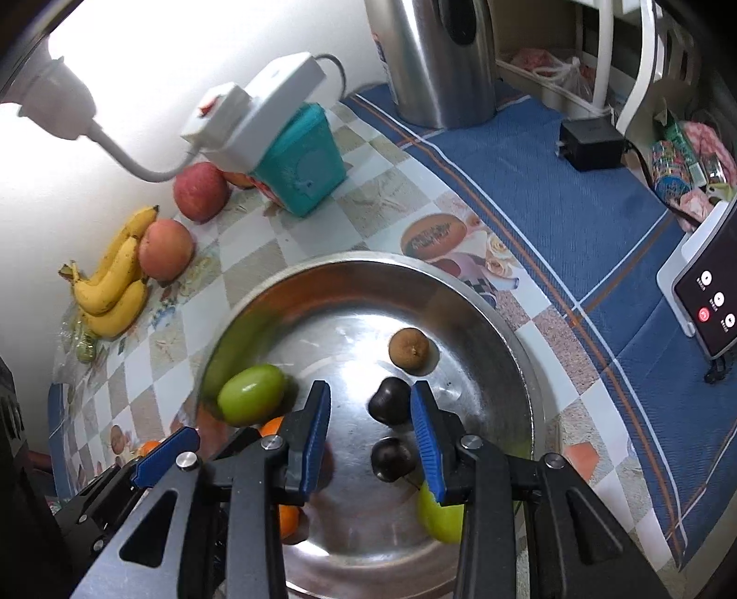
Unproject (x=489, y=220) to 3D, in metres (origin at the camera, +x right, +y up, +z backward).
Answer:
(0.095, 0.063, -0.206)

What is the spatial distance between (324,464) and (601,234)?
27.9 cm

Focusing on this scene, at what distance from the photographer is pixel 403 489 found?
0.489ft

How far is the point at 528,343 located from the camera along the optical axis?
0.162 meters

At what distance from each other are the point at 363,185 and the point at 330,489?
255 millimetres

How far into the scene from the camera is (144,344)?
0.264 meters

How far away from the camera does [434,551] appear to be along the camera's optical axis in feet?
0.394

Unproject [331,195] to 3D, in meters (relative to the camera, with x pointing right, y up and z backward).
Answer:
(-0.036, 0.101, -0.263)

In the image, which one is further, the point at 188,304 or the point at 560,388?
the point at 188,304

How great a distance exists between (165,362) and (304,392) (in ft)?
0.578

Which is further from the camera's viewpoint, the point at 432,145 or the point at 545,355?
the point at 432,145

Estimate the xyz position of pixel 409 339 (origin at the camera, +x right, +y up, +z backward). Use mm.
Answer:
(24, -24, -164)

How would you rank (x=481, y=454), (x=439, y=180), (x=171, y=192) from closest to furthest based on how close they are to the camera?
(x=481, y=454) < (x=439, y=180) < (x=171, y=192)

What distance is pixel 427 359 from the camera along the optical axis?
0.580 feet

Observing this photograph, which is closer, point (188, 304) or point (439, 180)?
point (439, 180)

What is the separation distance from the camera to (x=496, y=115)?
0.259 meters

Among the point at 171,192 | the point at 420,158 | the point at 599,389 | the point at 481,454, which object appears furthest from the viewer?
the point at 171,192

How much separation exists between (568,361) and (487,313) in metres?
0.071

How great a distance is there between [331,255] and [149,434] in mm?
276

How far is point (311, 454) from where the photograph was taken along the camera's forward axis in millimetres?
75

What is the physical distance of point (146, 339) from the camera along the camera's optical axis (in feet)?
0.871

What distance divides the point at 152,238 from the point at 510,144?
394mm

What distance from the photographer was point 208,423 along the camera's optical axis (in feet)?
0.584
